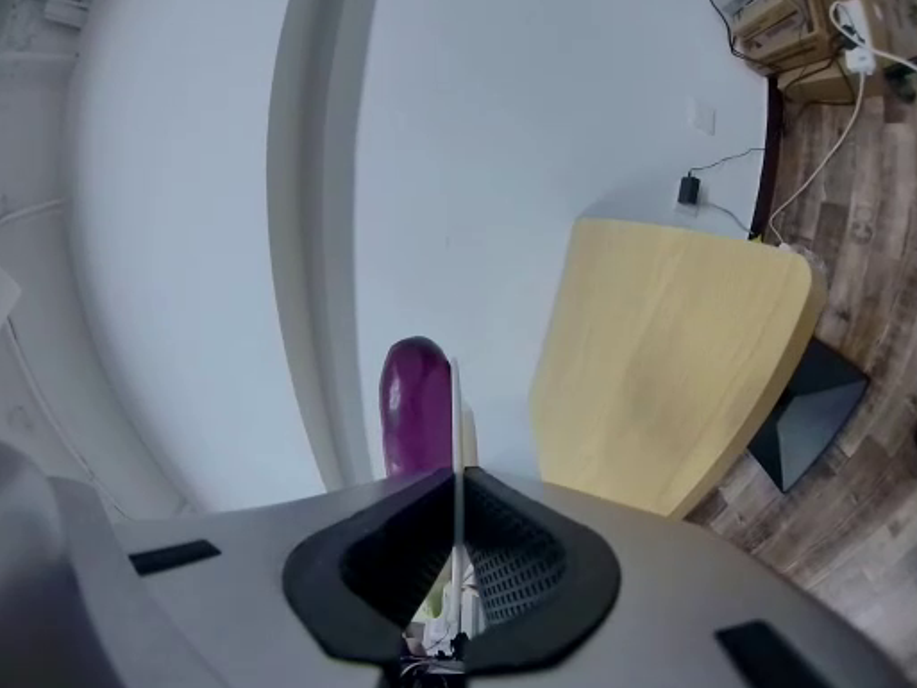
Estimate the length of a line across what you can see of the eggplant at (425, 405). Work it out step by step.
True size: about 4.0 cm
Opposite edges: (379, 407), (452, 404)
Size in the image = sqrt((452 - 379)^2 + (407 - 404)^2) = 73 px
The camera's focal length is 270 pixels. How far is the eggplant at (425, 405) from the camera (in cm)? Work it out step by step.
Distance from the camera = focal length * true size / size in the image = 270 * 4.0 / 73 = 14.8 cm
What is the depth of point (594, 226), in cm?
55.2
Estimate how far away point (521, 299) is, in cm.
78.6
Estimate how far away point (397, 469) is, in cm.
13.8
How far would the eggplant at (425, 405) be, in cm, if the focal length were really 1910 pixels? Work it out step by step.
Distance from the camera = focal length * true size / size in the image = 1910 * 4.0 / 73 = 104.7 cm
